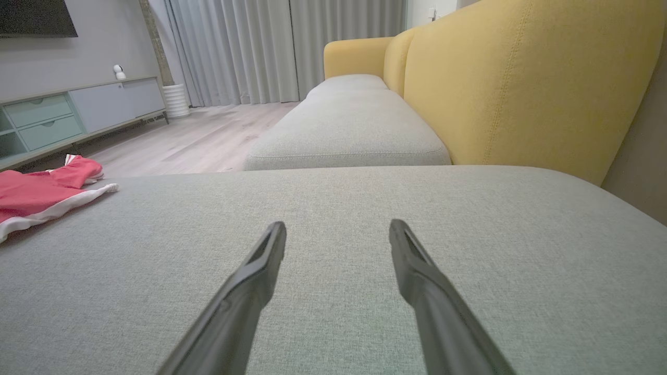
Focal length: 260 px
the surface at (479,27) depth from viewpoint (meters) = 0.570
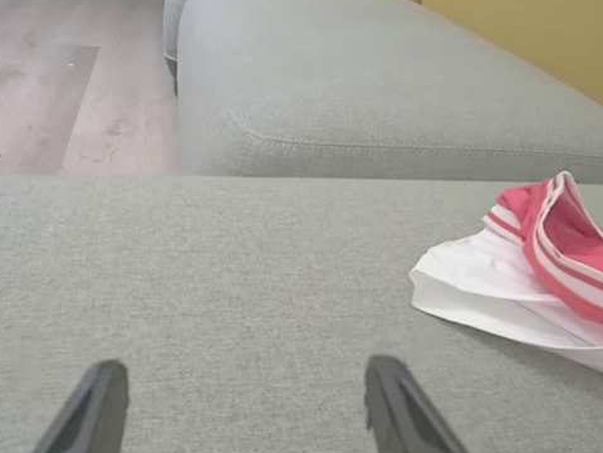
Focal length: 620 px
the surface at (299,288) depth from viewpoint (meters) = 0.325
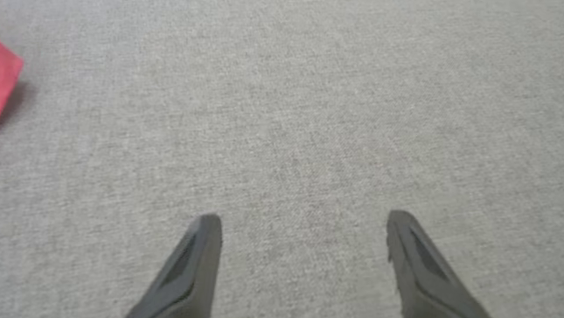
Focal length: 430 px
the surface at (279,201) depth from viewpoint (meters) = 0.139
